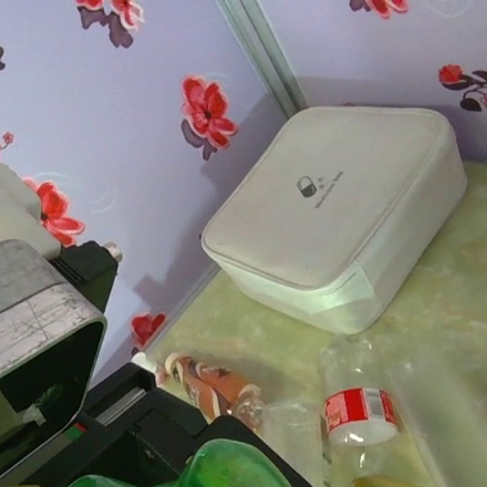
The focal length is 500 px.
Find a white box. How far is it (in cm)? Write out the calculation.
Location: (333, 217)
Endpoints: (268, 305), (410, 110)
Apparent span = sqrt((410 - 268)**2 + (305 - 110)**2) = 241 px
True span ~ 27.1 cm
Distance = focal length * true span / apparent span = 500 * 27.1 / 241 = 56.2 cm
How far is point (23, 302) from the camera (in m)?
0.084
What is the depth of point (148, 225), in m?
0.734
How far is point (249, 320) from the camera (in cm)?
65.0
